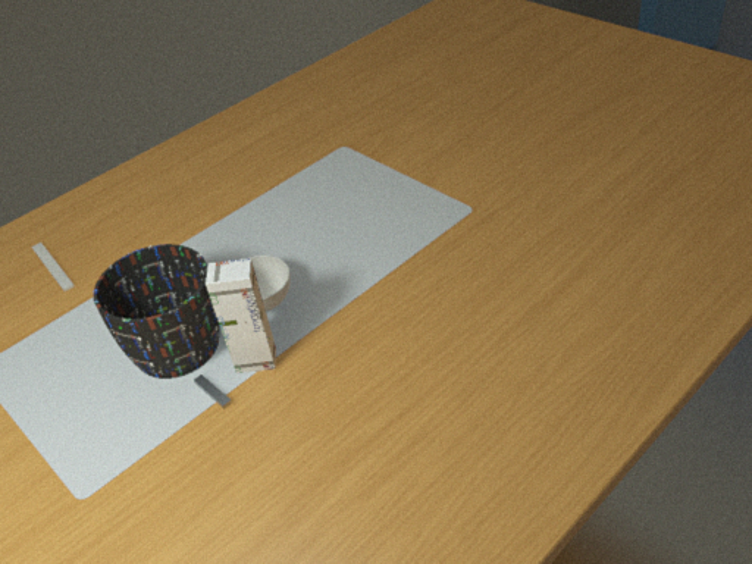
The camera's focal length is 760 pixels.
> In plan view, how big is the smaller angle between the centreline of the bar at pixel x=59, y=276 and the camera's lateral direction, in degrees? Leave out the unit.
51
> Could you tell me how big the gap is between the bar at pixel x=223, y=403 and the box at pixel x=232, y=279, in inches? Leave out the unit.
1.3
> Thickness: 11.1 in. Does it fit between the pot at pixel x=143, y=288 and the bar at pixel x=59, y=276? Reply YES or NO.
NO.
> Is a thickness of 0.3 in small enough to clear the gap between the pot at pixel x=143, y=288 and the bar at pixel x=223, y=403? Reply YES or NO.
YES.
